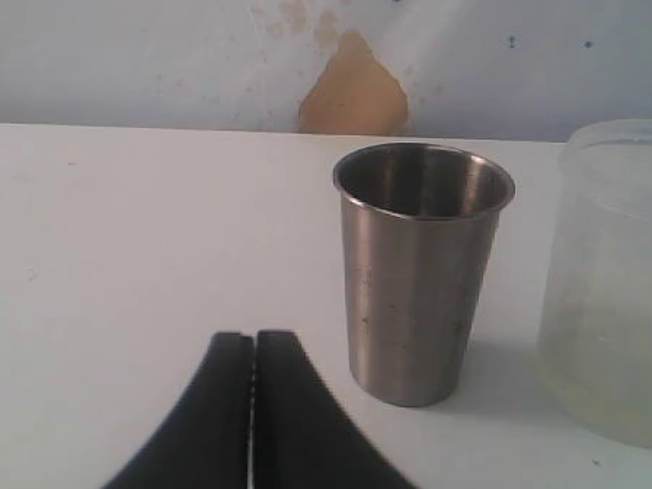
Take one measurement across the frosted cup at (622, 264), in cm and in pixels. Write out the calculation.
True size ≈ 16.2 cm
Opposite edges: (622, 121), (622, 440)
Apparent size = 440 - 121 = 319 px
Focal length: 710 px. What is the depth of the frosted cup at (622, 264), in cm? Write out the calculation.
Distance from the camera = focal length · true size / apparent size = 710 · 16.2 / 319 = 36.1 cm
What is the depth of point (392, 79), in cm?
73.6
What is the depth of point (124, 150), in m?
0.705
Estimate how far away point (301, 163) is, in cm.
67.5
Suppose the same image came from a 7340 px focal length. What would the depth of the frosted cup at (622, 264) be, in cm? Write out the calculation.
Distance from the camera = focal length · true size / apparent size = 7340 · 16.2 / 319 = 372.8 cm
